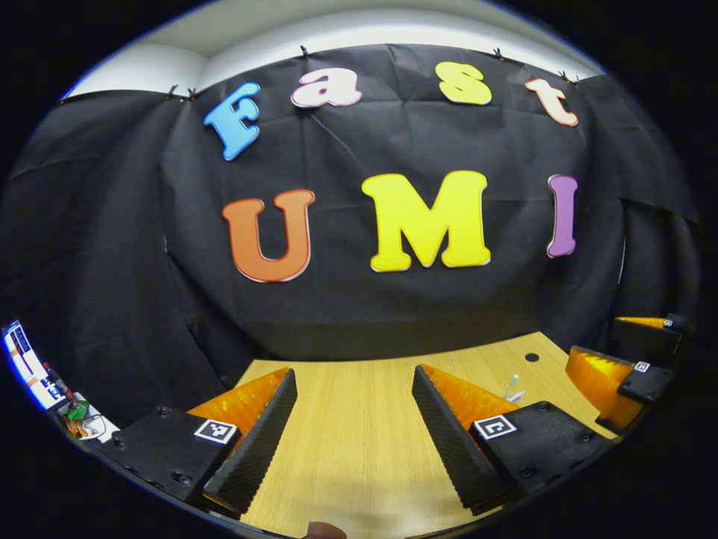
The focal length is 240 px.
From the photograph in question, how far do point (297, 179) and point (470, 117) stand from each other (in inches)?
14.76

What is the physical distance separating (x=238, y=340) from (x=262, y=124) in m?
0.528

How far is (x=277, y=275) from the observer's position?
41.9 cm

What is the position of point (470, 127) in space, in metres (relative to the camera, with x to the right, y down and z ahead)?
(0.220, -0.319, 0.355)

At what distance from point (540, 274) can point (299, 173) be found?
20.75 inches

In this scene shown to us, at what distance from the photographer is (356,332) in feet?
1.457

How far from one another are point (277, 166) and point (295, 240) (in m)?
0.169

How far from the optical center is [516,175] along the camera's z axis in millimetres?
376

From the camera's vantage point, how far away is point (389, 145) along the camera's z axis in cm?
37.5

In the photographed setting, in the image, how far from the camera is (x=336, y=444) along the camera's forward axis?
0.287m

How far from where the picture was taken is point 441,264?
405 millimetres

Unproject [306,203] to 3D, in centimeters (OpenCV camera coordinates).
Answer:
(-9.3, -13.4, 40.2)

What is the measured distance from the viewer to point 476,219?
0.390 m

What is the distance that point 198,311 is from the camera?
1.491ft

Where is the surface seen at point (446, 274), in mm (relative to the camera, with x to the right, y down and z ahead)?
(156, 9, 408)

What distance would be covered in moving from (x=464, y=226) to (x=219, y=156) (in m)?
0.522

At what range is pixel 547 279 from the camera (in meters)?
0.393

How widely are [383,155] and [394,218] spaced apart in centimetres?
13.3
